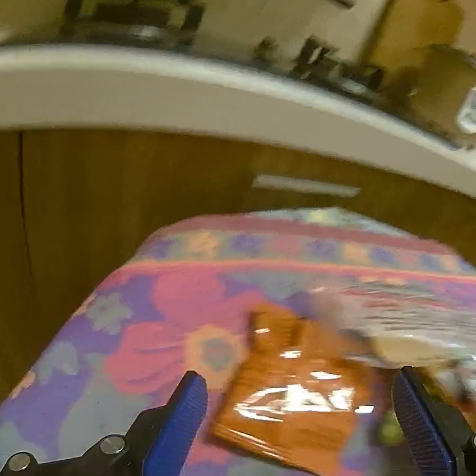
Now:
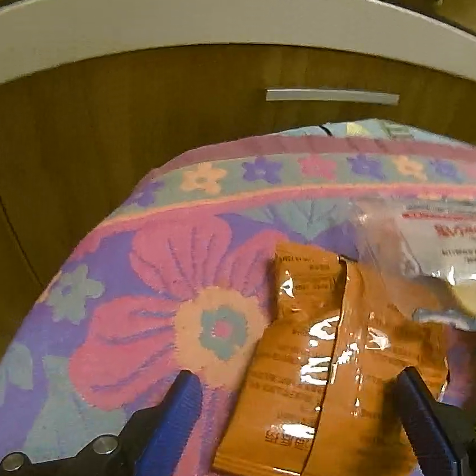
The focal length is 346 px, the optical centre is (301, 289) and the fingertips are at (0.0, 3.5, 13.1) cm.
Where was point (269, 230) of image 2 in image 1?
[251, 290]
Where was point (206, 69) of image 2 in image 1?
[214, 153]
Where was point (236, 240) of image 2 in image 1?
[228, 294]
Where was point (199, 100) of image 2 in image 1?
[203, 175]
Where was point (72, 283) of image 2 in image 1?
[108, 304]
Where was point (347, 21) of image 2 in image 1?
[327, 129]
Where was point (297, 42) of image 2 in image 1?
[284, 143]
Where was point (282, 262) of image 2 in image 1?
[260, 314]
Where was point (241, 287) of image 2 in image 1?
[230, 327]
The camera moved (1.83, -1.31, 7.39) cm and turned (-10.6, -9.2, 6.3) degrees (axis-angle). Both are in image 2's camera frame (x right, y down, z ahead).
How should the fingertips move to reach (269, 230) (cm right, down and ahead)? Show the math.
In image 1: (251, 290)
Lens distortion: small
With the camera's turn undone = (251, 290) rotated by (10.6, 9.2, -6.3) degrees = (303, 228)
Disparity in x = 303 - 269 = 34 px
Pixels from centre = 303 - 301 = 2 px
Depth = (focal length * move right - pixels from centre * move ahead) / disparity = (346 * 1.83 - 2 * 7.39) / 34 = (633.18 - 14.78) / 34 = 618.4 / 34 = 18.2 cm
Right of the camera = (x - centre x) * depth / focal length = (269 - 301) * 18.2 / 346 = -1.7 cm
Down from the camera = (y - centre y) * depth / focal length = (230 - 289) * 18.2 / 346 = -3.1 cm
From the fingertips = (right, down, depth) - fingertips = (-1.7, -3.1, 18.2) - (0.0, 3.5, 13.1) = (-1.7, -6.6, 5.1) cm
Is that point where the fingertips would close? no
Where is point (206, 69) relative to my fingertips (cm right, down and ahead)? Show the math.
In image 1: (214, 153)
Lens distortion: too large to triangulate
Depth by eye: about 20.9 cm
Right of the camera: about -7.0 cm
Down from the camera: about -16.1 cm
From the fingertips = (right, down, depth) - fingertips = (-7.0, -16.1, 20.9) - (0.0, 3.5, 13.1) = (-7.0, -19.6, 7.8) cm
Is that point where the fingertips would close? no
